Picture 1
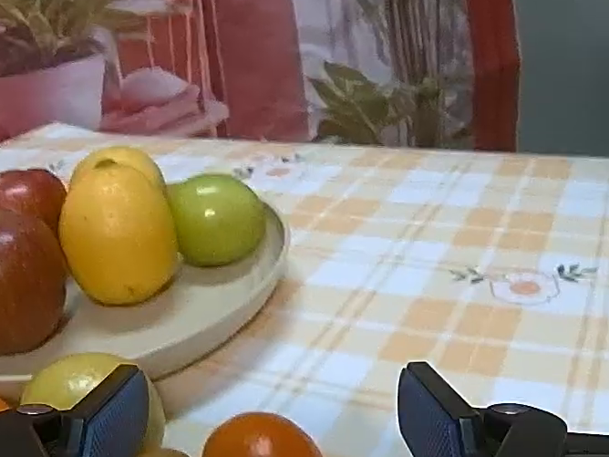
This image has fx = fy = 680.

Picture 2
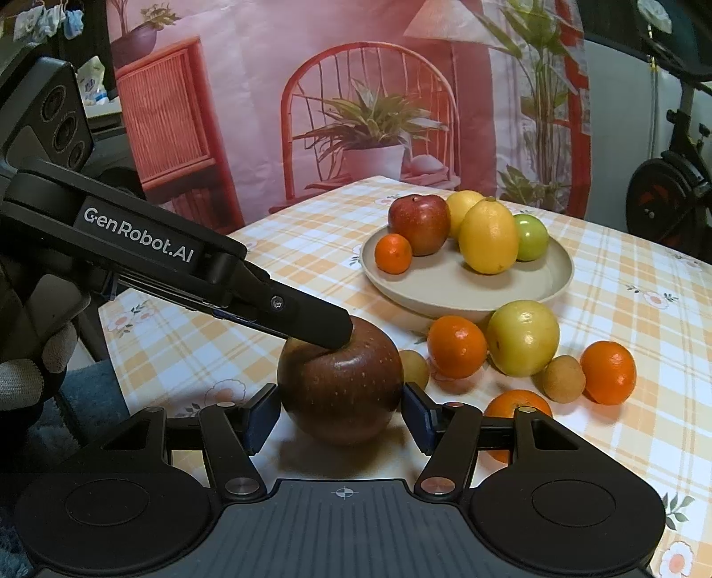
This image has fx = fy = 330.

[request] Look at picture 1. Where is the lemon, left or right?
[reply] left
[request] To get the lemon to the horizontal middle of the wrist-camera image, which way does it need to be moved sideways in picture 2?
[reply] left
